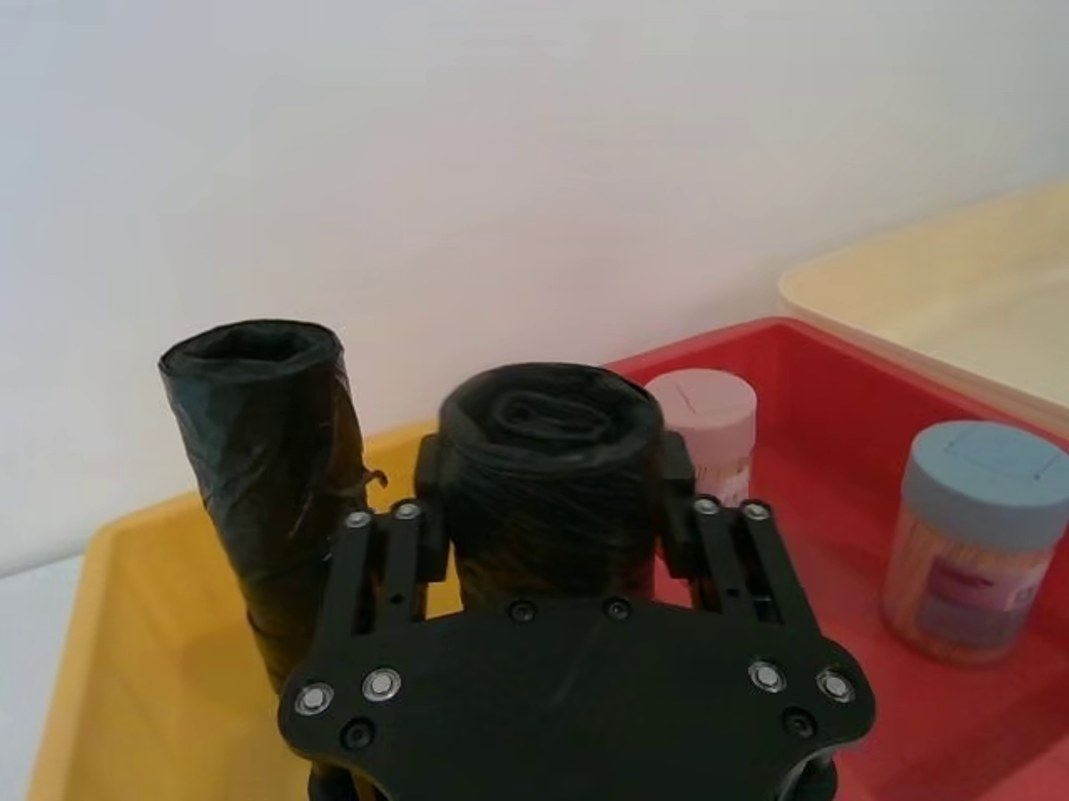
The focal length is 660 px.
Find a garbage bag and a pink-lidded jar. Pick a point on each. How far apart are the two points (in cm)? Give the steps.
Garbage bag: at (552, 446), depth ≈ 15.0 cm
Pink-lidded jar: at (707, 404), depth ≈ 29.4 cm
Gap across the image ≈ 7.4 cm
Depth gap = 29.4 - 15.0 = 14.4 cm
Distance = √(gap across the image² + depth gap²) = √(7.4² + 14.4²) = 16.2 cm
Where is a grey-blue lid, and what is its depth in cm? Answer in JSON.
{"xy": [986, 483], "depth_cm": 22.8}
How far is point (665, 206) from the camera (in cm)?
44.1
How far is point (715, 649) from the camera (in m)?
0.113
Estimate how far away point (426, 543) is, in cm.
15.3
